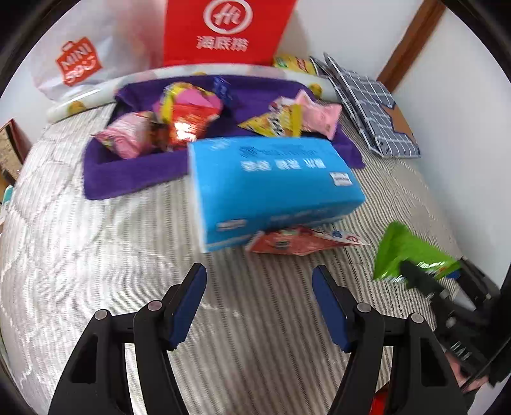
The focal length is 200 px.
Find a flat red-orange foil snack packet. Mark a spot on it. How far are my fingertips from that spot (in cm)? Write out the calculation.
Where the fingertips would meet: at (259, 268), depth ≈ 13.1 cm
Flat red-orange foil snack packet: at (297, 243), depth ≈ 16.8 cm
Forward = object depth − fingertip depth = 16.8 − 13.1 = 3.7 cm
Right of the fingertips ≈ 3.3 cm
Down from the fingertips ≈ -1.3 cm
Distance = √(forward² + right² + down²) = √(3.7² + 3.3² + (-1.3)²) = 5.1 cm
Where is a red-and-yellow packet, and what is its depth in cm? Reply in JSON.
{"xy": [188, 112], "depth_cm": 18.4}
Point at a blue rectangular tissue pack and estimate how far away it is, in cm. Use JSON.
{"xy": [271, 185], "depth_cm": 14.6}
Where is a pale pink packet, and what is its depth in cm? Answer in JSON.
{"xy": [323, 118], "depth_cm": 23.9}
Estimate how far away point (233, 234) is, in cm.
14.6
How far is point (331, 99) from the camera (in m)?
0.390
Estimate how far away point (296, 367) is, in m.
0.136
